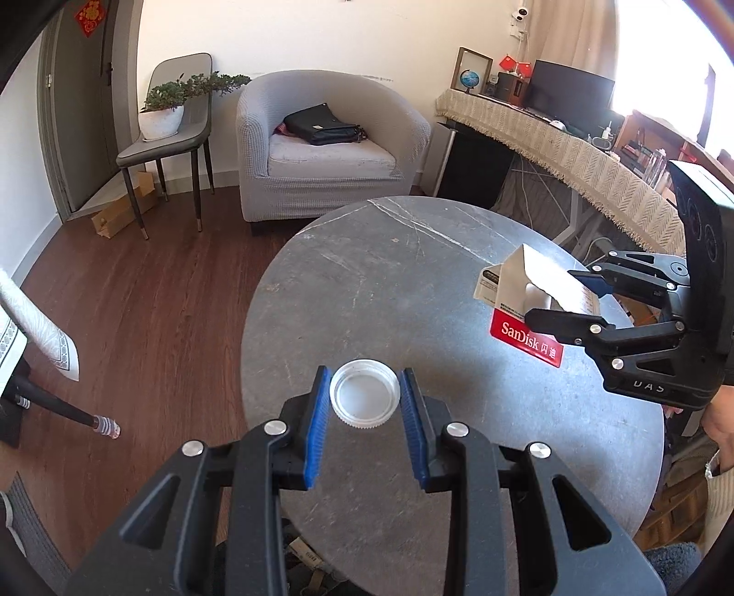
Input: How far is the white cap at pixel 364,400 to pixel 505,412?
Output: 119 millimeters
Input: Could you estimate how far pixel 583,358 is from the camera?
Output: 217 millimeters
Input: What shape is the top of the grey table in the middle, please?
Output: Round
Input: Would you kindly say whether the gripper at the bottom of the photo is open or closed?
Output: The gripper is open, with its two fingers apart and a white cap between them.
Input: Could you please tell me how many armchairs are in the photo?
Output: One armchair
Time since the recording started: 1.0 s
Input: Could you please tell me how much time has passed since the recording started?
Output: 1.0 s
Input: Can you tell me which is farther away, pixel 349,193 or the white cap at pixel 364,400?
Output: Pixel 349,193
